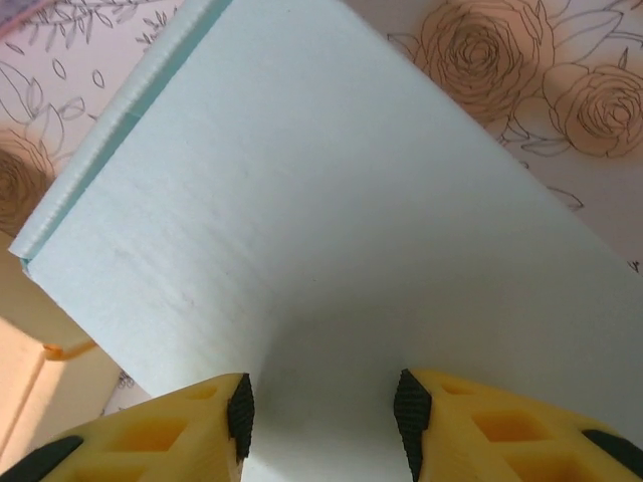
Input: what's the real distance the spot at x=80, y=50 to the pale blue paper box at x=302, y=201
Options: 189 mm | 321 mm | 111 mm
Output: 111 mm
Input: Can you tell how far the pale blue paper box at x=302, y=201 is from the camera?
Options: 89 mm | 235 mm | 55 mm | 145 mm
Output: 89 mm
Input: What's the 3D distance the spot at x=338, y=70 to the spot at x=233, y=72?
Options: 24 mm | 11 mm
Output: 24 mm
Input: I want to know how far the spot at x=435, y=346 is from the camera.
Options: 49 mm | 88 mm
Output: 88 mm
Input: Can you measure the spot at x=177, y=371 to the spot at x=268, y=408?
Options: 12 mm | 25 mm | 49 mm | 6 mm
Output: 25 mm
